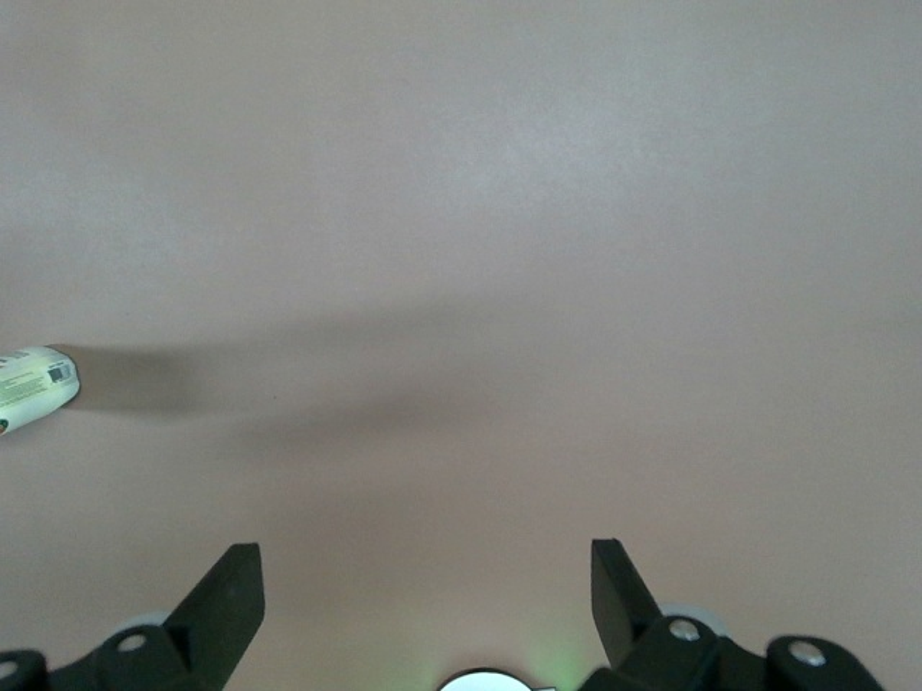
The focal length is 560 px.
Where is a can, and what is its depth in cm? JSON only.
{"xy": [33, 386], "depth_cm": 55.0}
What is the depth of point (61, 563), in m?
0.665
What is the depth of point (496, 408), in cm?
62.1
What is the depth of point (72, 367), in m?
0.604
